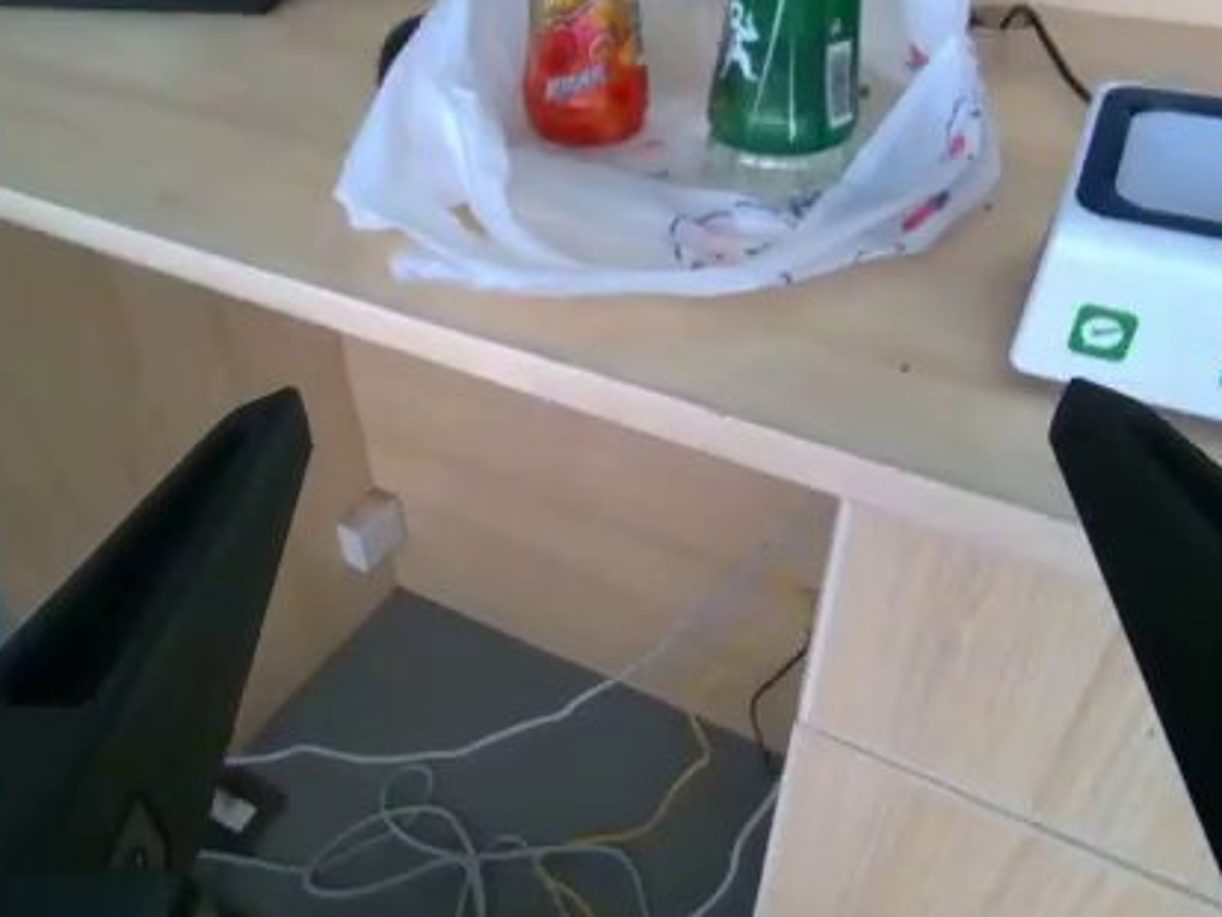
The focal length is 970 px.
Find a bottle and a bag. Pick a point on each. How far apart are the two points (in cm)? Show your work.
Bottle: at (584, 72), depth ≈ 46.5 cm
Bag: at (534, 217), depth ≈ 40.5 cm
Difference in the image plane ≈ 8.6 cm
Depth difference = 46.5 - 40.5 = 6.0 cm
Distance = √(difference in the image plane² + depth difference²) = √(8.6² + 6.0²) = 10.5 cm
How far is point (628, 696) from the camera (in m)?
1.358
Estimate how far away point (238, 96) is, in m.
0.561
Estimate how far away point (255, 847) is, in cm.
124.5
